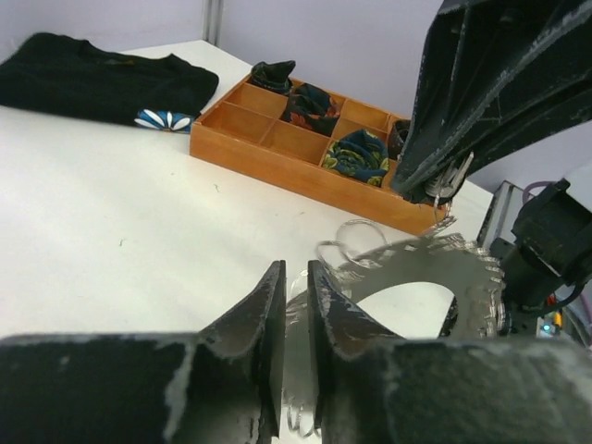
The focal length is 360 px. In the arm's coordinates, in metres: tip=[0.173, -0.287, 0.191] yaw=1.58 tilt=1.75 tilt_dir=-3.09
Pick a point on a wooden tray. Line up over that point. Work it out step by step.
Wooden tray: pixel (250, 115)
Spot straight below the gripper: (240, 431)
Gap right in the image ~ -0.044 m (as if seen from straight overhead; perspective puts the point's pixel right of the landing spot)
Gap up in the image ~ 0.397 m
Image right, in the arm's axes = (cos(yaw), sin(yaw)) = (cos(1.58), sin(1.58)) = (-0.009, 1.000)
Image up, in the arm's axes = (-sin(yaw), cos(yaw)) = (-1.000, -0.009)
Move = gap right * image right + gap up * image up = -0.044 * (-0.009, 1.000) + 0.397 * (-1.000, -0.009) = (-0.397, -0.048) m
New position = tip + move = (0.173, -0.287) + (-0.397, -0.048) = (-0.224, -0.335) m
Distance to move = sqrt((-0.397)**2 + (-0.048)**2) = 0.400 m
Lined up already (within 0.02 m)? 0.400 >= 0.02, so no
